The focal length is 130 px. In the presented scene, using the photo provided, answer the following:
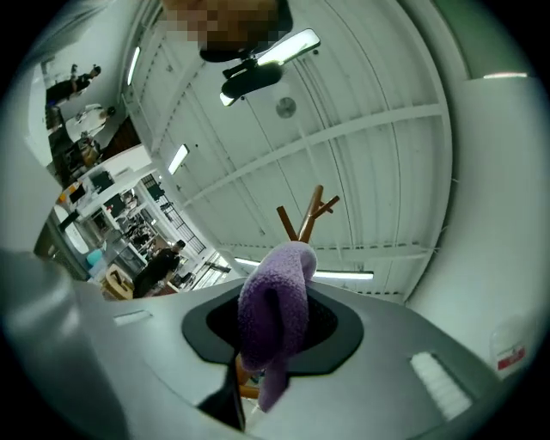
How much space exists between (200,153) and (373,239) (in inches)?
134.39

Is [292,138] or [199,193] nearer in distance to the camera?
[292,138]

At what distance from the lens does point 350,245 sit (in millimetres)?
2013

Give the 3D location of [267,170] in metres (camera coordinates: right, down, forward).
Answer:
(-0.112, -0.655, 1.844)

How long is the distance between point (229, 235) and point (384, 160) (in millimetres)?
3849

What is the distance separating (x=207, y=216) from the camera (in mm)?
3554

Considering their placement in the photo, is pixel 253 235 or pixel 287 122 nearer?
pixel 287 122

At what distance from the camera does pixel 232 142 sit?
1.777 meters

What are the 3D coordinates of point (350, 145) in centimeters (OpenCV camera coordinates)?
(82.7, -76.8, 121.6)

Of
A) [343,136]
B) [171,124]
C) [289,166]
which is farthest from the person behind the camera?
[171,124]

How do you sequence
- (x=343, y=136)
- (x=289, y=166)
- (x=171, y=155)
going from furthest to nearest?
(x=171, y=155) > (x=289, y=166) > (x=343, y=136)

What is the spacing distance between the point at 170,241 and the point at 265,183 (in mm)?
5792

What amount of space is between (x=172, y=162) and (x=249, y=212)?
1.979 m

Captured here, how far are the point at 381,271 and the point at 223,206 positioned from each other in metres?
3.693

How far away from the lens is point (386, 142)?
3.306 feet

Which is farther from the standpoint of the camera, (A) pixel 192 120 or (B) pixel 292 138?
(A) pixel 192 120

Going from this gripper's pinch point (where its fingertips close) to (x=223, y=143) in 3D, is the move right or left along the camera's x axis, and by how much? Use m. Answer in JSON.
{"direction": "left", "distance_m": 0.819}

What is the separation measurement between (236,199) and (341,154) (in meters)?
2.001

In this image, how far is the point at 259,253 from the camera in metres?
3.238

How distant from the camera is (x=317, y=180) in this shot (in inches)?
64.21

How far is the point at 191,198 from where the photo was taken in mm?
3067

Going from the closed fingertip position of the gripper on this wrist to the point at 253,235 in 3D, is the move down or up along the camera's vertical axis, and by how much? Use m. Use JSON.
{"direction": "down", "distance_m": 0.425}

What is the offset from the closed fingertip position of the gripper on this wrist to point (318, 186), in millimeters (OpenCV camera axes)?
(173, -162, 375)

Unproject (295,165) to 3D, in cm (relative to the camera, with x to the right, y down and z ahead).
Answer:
(26.0, -65.0, 162.3)

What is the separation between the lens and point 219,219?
3347 mm

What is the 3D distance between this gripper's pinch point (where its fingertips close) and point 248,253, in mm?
3579

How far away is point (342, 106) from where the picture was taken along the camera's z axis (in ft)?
3.290
